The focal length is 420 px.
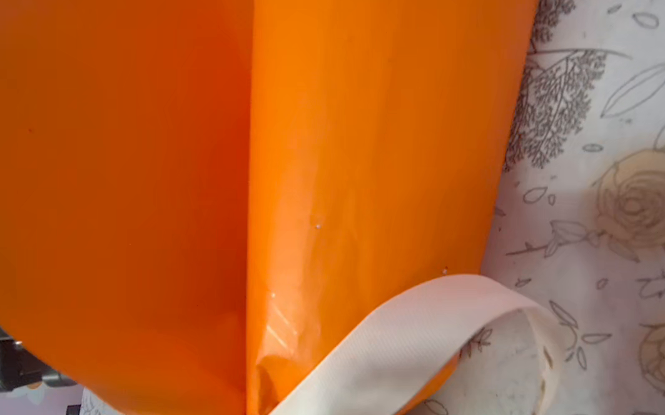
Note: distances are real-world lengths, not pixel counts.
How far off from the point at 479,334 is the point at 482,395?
0.02 meters

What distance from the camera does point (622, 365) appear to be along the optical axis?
0.10 meters

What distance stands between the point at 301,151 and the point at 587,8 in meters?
0.10

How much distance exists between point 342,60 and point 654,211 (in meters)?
0.09

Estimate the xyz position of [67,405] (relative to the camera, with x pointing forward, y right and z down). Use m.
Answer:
(0.705, -0.405, 0.294)

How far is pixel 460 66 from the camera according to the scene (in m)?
0.12

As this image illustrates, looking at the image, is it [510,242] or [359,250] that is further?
[510,242]

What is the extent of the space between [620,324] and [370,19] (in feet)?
0.34

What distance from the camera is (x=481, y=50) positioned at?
0.12 meters

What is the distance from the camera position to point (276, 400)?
13.0cm

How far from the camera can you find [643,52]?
11.6 centimetres

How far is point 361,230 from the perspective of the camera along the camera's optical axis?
118 mm

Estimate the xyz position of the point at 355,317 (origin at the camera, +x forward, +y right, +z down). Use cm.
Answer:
(12.0, 0.7, 3.0)

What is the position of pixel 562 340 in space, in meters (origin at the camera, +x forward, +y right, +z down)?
(0.117, 0.070, 0.038)

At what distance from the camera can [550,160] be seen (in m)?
0.13

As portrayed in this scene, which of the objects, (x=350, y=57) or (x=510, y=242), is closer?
(x=350, y=57)

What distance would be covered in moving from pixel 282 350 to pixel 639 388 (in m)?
0.10

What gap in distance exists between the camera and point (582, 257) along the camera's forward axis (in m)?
0.12

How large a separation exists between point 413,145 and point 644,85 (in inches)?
2.77

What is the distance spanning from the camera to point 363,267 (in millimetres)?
119
